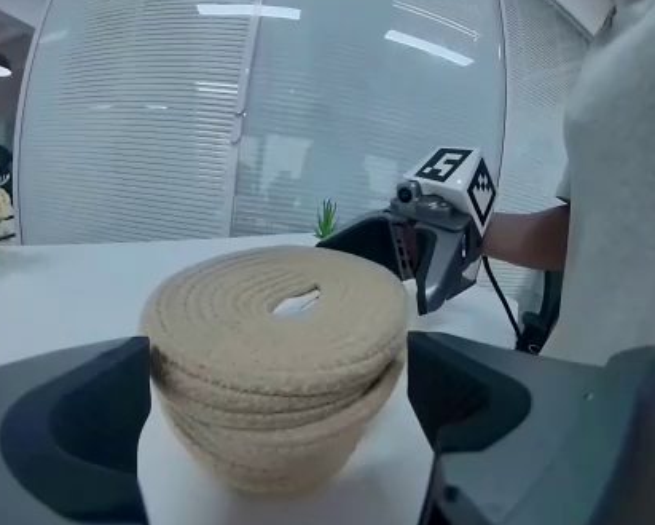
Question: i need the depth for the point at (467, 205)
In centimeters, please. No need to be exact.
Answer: Close to 21cm.

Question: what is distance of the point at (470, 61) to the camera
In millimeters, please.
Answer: That's 737mm.

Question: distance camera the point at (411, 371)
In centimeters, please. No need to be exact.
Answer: 10cm from the camera.

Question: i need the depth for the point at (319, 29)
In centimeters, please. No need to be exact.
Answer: The depth is 61cm.

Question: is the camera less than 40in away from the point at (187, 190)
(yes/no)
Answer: yes

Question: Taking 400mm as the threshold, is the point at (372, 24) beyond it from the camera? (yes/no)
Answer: yes

